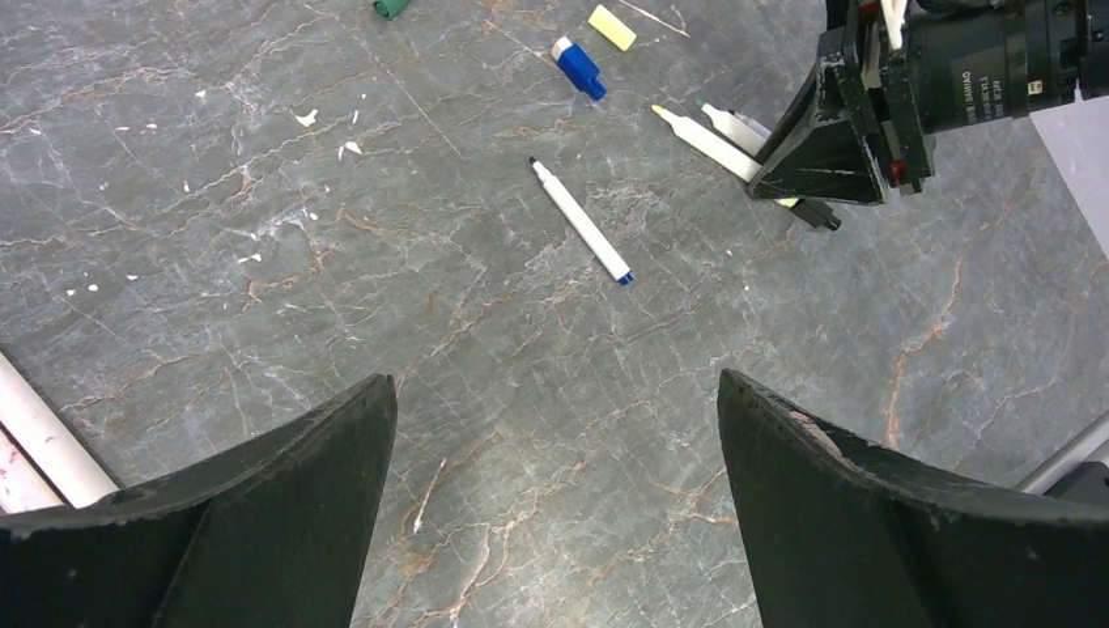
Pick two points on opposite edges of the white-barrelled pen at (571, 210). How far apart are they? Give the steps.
Real span: about 8.7 cm
Edges: (530, 159), (630, 283)
Span in pixels = sqrt((630 - 530)^2 + (283 - 159)^2) = 159 px
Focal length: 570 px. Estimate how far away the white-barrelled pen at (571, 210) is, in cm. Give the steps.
Depth = focal length * real span / span in pixels = 570 * 8.7 / 159 = 31.2 cm
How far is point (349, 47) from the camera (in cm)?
29.4
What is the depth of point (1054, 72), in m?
0.231
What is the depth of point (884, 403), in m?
0.360
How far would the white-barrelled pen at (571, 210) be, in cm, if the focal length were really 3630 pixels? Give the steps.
Depth = focal length * real span / span in pixels = 3630 * 8.7 / 159 = 198.6 cm
